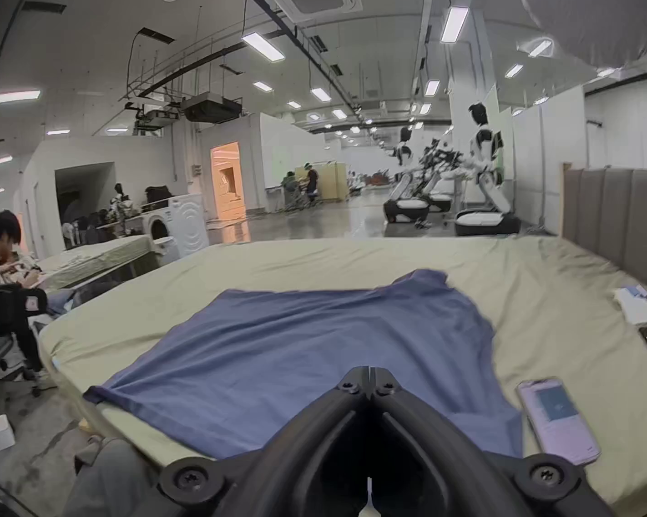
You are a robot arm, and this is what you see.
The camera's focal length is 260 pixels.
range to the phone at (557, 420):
173 millimeters
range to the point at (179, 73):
4168 millimeters
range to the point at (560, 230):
895 millimeters
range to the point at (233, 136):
7331 millimeters
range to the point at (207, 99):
5599 millimeters
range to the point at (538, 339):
328 millimeters
